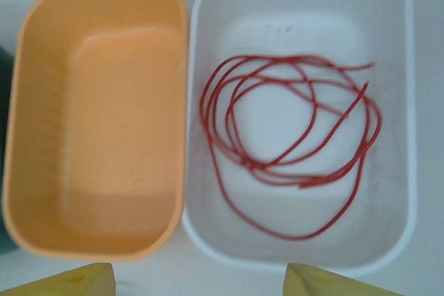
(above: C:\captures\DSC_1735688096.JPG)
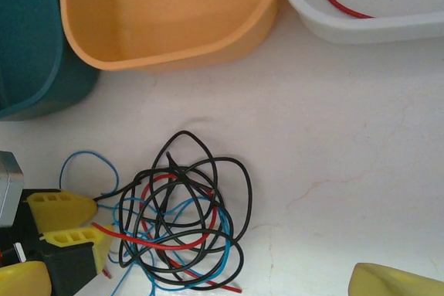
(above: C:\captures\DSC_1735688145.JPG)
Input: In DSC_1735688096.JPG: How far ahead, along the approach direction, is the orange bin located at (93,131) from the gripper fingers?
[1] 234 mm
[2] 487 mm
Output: [1] 234 mm
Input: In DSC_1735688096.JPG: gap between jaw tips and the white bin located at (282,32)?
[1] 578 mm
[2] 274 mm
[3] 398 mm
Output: [2] 274 mm
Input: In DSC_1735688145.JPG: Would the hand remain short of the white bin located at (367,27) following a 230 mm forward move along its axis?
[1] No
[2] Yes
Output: [1] No
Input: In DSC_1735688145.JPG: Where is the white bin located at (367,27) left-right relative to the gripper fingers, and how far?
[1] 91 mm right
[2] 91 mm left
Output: [1] 91 mm right
